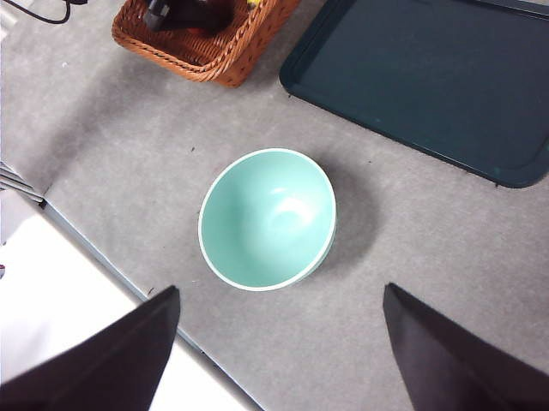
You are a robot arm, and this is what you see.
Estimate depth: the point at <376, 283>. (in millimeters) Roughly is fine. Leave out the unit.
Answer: 316
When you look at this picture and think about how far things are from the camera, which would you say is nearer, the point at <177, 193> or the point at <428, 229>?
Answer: point at <428, 229>
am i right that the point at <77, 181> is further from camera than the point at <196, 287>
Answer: Yes
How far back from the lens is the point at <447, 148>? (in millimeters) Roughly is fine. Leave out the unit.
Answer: 327
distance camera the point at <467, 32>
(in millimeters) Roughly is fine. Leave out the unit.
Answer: 357
